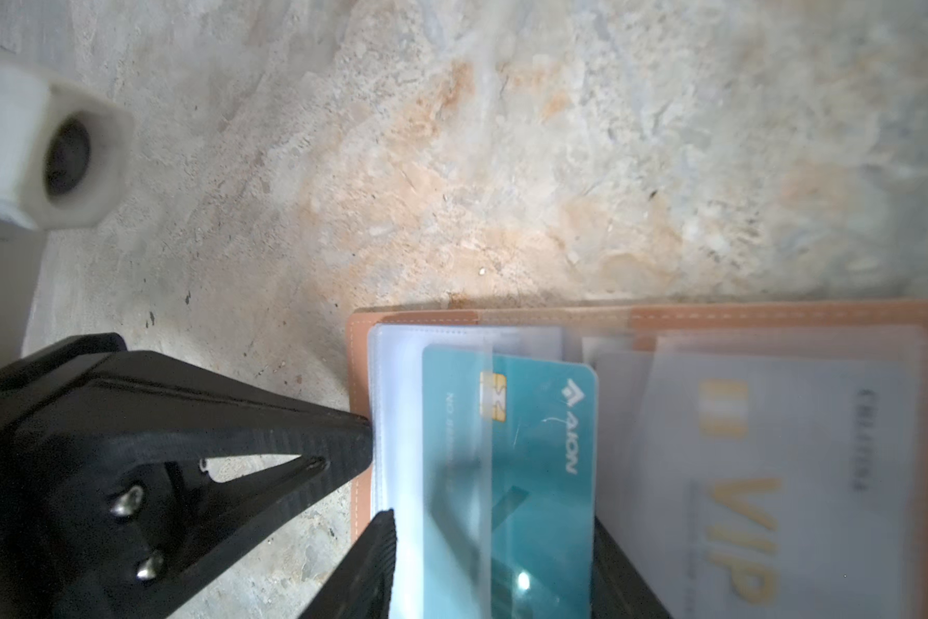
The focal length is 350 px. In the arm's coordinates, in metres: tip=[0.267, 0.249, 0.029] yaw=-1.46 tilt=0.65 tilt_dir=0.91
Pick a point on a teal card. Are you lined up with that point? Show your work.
Teal card: pixel (518, 482)
Where the gripper would land if it went straight down: (485, 526)
Error right in the image ≈ 0.011 m
Error up in the image ≈ 0.016 m
Image right, in the arm's axes = (cos(yaw), sin(yaw)) = (cos(-1.46), sin(-1.46)) = (0.111, -0.994)
Image up, in the arm's axes = (-sin(yaw), cos(yaw)) = (0.994, 0.111)
Move = error right × image right + error up × image up = 0.011 × (0.111, -0.994) + 0.016 × (0.994, 0.111) = (0.017, -0.009) m
Goal = tip + move = (0.267, 0.249) + (0.017, -0.009) = (0.284, 0.240) m
Distance to move = √(0.017² + (-0.009)²) = 0.019 m
Lined up (within 0.02 m)? 0.019 < 0.02, so yes
